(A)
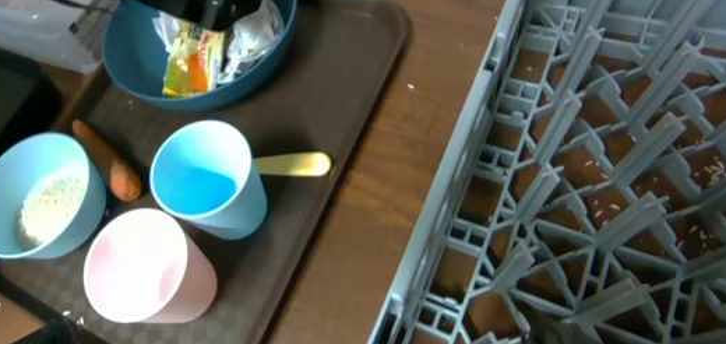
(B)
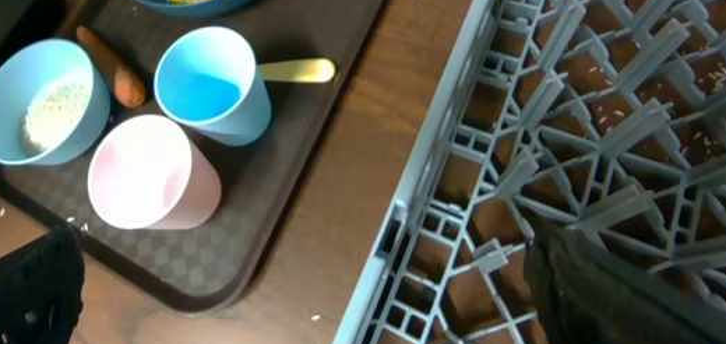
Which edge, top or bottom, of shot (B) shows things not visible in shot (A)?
bottom

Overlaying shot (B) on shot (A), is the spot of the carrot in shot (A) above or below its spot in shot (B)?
below

